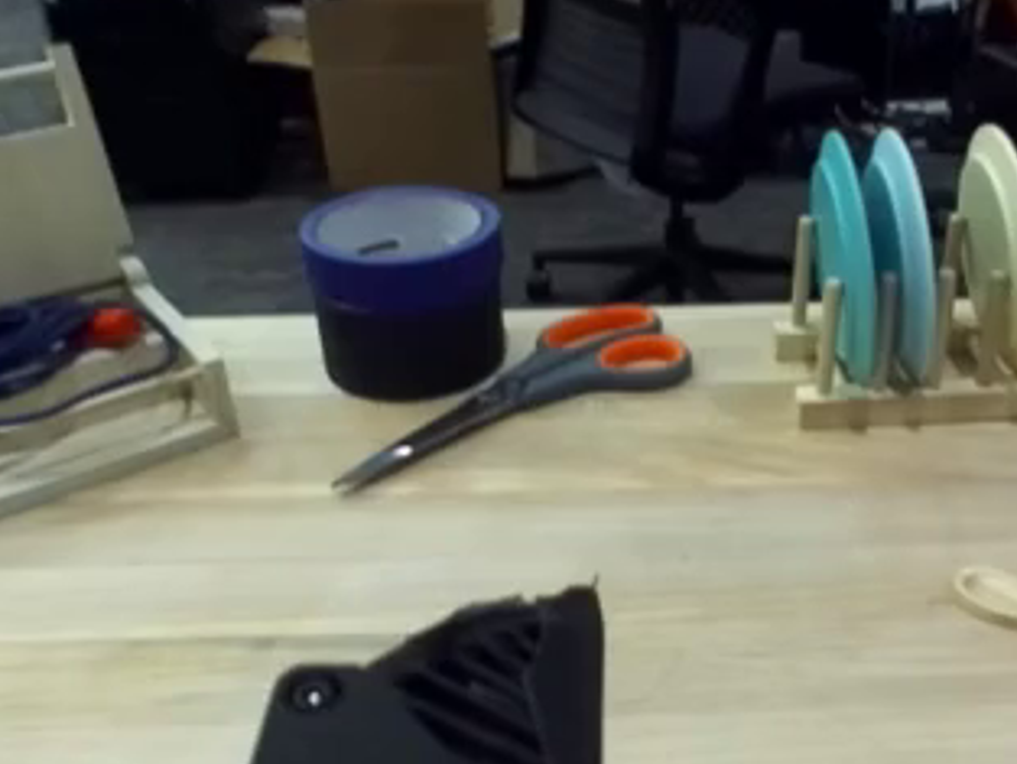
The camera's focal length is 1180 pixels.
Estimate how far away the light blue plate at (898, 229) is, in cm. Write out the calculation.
Real span ≈ 10.9 cm
Edge pixels: (887, 131), (918, 379)
Apparent span = √((918 − 887)² + (379 − 131)²) = 250 px
Distance from the camera = focal length × real span / apparent span = 1180 × 10.9 / 250 = 51.4 cm
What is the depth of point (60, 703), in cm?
41.8
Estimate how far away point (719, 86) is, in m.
2.026
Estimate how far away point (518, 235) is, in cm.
290.5
